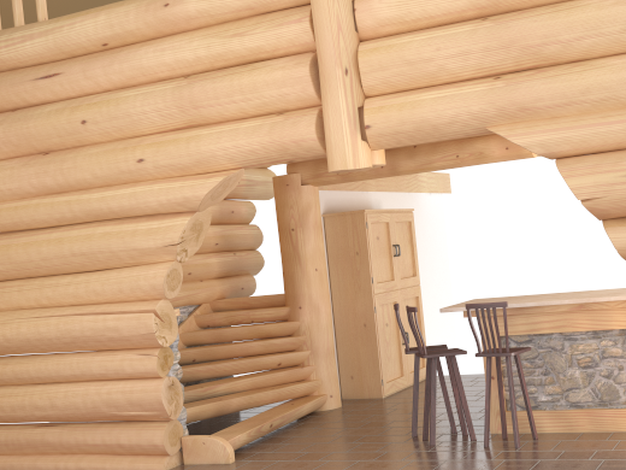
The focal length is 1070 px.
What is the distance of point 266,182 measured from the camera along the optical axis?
1495 cm

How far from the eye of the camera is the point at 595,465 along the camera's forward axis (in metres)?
8.59

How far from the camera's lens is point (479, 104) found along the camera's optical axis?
8657 mm

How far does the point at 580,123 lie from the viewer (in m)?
8.37

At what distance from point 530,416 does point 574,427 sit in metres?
0.51

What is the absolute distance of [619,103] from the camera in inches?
326

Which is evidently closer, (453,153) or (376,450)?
(376,450)

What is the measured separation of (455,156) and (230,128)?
348cm

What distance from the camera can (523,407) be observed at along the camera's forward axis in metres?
10.3

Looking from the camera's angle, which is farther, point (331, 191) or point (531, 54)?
point (331, 191)

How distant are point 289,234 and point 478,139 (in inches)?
101

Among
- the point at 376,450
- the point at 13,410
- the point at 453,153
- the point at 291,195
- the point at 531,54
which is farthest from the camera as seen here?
the point at 291,195

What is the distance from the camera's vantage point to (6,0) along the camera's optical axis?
12.3 metres

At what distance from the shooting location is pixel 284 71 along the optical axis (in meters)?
9.37

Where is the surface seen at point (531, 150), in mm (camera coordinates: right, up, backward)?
(1721, 666, -8553)

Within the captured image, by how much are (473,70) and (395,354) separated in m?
6.13

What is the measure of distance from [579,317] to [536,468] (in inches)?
73.4

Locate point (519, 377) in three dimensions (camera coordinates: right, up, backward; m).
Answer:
(1.90, -1.32, -9.88)

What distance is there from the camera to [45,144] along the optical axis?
10.6m

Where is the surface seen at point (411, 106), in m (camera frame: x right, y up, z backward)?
(0.81, 1.05, -8.91)

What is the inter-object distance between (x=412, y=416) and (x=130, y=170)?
378cm

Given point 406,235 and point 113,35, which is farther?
point 406,235

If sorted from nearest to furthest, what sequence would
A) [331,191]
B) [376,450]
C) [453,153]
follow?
[376,450] → [453,153] → [331,191]
